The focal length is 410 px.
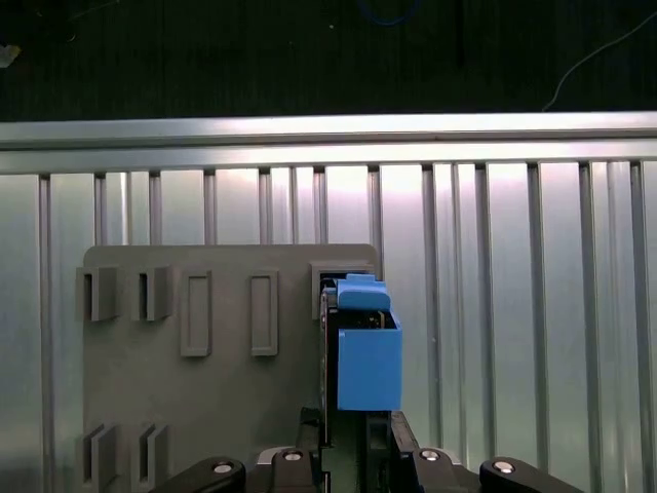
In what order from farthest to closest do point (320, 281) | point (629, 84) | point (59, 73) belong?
point (629, 84), point (59, 73), point (320, 281)

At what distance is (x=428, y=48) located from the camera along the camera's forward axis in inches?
44.17

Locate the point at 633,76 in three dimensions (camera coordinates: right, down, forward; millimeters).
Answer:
(879, -505, 1158)

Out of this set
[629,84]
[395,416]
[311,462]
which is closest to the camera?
[311,462]

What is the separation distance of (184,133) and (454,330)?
242mm

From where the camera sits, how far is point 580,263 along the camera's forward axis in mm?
300

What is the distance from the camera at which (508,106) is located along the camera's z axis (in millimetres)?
1135

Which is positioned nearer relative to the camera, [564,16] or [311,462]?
[311,462]

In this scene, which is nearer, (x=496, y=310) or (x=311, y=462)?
(x=311, y=462)

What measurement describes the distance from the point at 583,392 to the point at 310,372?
0.204 m

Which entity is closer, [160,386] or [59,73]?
[160,386]

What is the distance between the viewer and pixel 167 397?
281 mm

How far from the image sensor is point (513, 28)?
3.733ft

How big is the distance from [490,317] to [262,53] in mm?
1038

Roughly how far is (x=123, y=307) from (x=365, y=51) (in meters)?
1.049

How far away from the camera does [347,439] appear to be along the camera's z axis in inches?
5.07

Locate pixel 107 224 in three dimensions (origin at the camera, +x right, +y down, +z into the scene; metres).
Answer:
(-0.159, -0.019, 0.289)

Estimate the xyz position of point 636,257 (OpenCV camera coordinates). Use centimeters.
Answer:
(23.2, 0.4, 30.3)

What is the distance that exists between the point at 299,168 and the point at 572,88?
1184mm

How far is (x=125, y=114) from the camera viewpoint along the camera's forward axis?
43.03 inches

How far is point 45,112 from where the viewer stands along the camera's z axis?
1089 mm

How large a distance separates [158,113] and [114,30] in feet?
0.833

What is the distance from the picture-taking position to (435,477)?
9.8 centimetres
